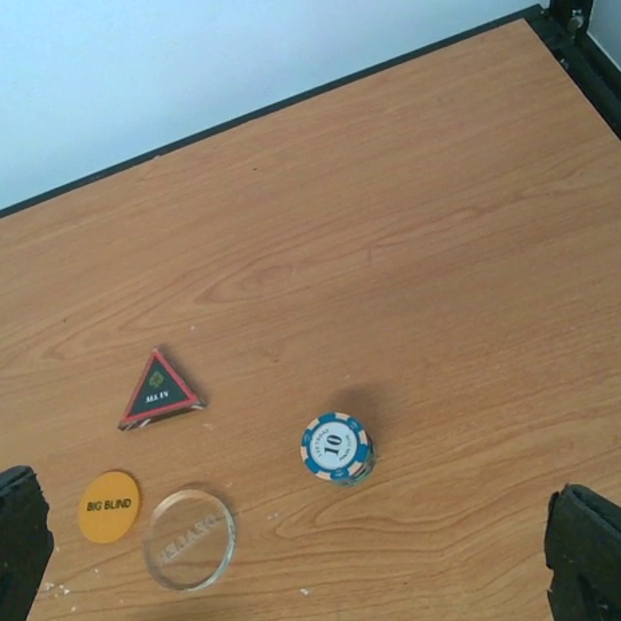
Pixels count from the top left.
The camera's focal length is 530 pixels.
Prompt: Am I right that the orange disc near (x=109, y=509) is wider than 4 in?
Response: no

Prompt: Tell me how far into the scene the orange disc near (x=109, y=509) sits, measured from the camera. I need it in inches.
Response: I'd estimate 14.5 in.

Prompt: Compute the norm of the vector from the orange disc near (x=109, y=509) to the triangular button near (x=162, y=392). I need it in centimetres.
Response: My estimate is 8.9 cm.

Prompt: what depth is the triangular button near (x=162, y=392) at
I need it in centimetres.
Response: About 39.2 cm from the camera.

